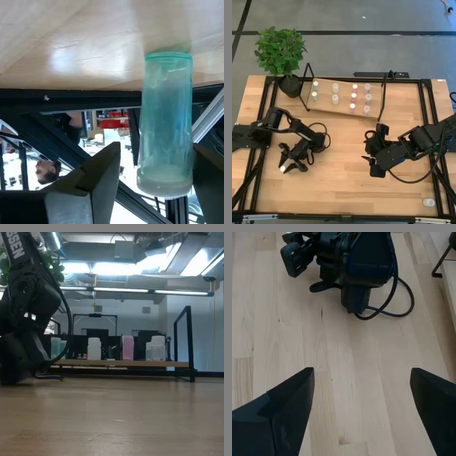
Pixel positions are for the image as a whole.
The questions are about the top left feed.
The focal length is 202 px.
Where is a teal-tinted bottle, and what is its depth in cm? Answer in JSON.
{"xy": [166, 121], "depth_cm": 8.3}
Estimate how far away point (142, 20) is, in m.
0.05
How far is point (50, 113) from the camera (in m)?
0.18
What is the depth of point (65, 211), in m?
0.04
